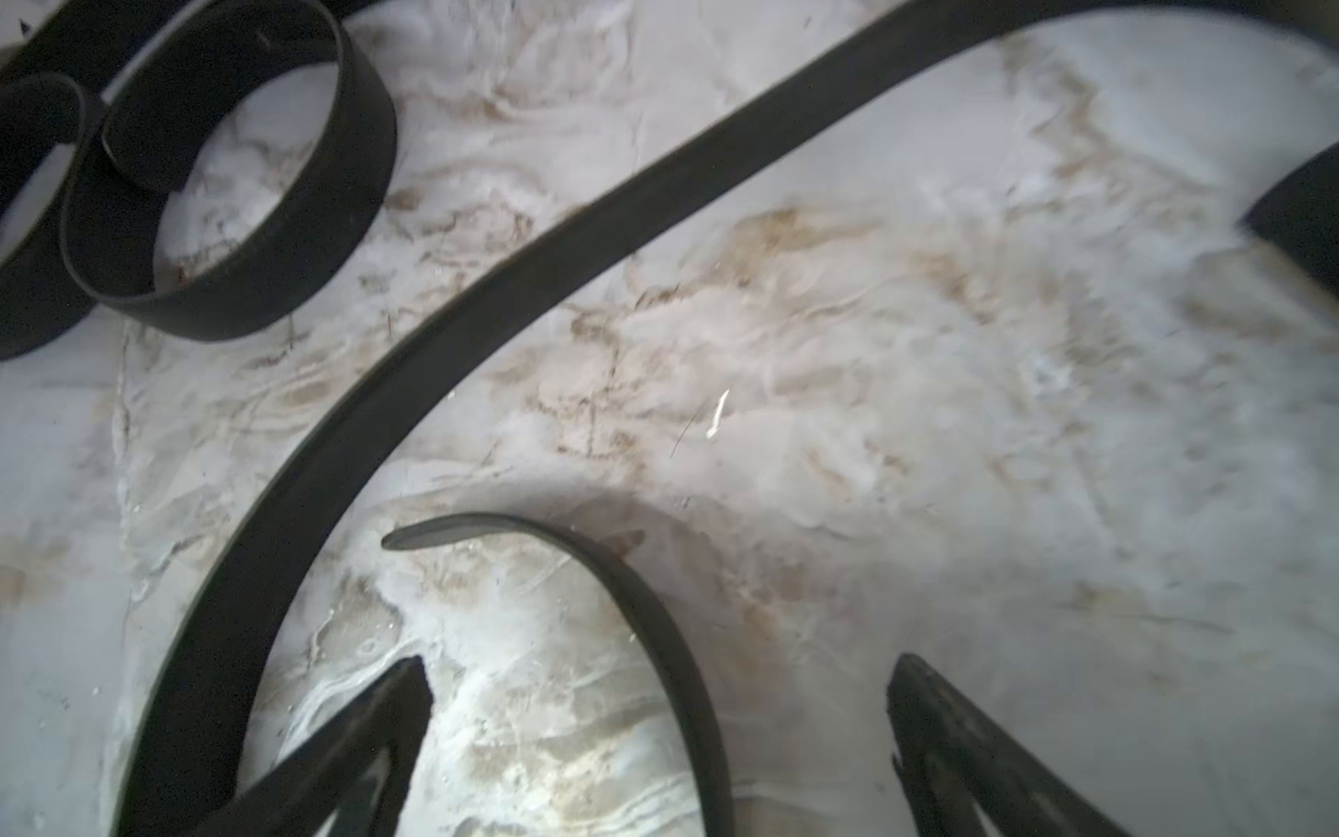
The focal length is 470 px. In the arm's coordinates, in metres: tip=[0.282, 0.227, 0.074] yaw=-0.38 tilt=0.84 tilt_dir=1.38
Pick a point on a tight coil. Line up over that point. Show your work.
Tight coil: pixel (291, 291)
Where the gripper would land: (700, 657)
Gap right in the image ≈ -0.186 m
Gap up in the image ≈ 0.142 m
Image right, in the arm's axes = (cos(yaw), sin(yaw)) = (cos(-0.38), sin(-0.38)) = (0.929, -0.371)
Image up, in the arm's axes = (-sin(yaw), cos(yaw)) = (0.371, 0.929)
Move = gap right × image right + gap up × image up = -0.186 × (0.929, -0.371) + 0.142 × (0.371, 0.929) = (-0.120, 0.201) m
Target = tip + move = (0.282, 0.227) + (-0.120, 0.201) = (0.162, 0.428) m
Length of the move = √((-0.120)² + 0.201²) = 0.234 m
Lined up before moving (within 0.02 m)? 0.234 ≥ 0.02, so no
